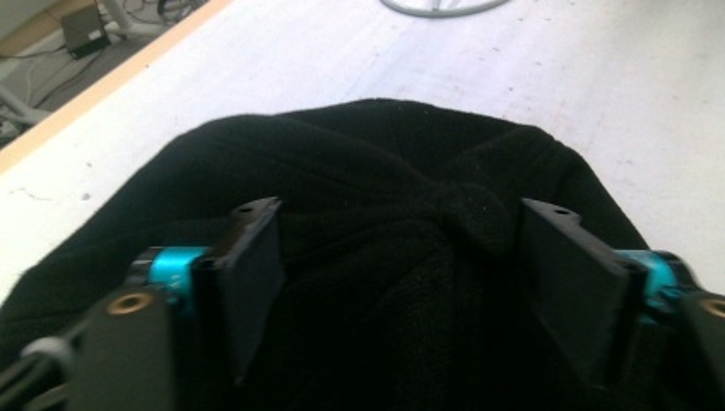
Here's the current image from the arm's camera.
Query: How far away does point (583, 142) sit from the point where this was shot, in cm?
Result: 21.2 cm.
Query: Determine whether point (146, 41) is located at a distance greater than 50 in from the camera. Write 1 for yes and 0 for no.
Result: 1
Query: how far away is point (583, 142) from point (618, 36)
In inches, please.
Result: 4.2 in.
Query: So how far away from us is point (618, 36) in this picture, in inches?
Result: 10.1 in.
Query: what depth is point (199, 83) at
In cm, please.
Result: 31.2 cm.
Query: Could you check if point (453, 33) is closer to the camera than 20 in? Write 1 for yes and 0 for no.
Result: 1
